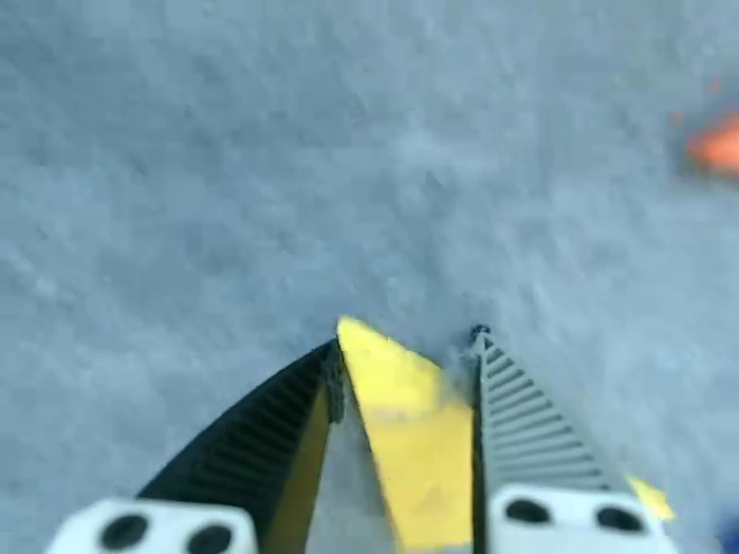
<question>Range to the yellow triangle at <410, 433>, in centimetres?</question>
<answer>Looks like 13 centimetres.</answer>
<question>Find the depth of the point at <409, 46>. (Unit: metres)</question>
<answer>I'd say 0.10 metres.</answer>
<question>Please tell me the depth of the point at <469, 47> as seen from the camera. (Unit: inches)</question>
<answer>Roughly 4 inches.</answer>
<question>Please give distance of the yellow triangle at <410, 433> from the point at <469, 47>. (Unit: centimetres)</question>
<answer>Best guess: 9 centimetres.</answer>
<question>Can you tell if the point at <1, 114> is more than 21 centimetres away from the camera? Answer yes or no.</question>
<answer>No</answer>
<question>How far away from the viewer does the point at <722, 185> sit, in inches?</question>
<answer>The depth is 4 inches.</answer>
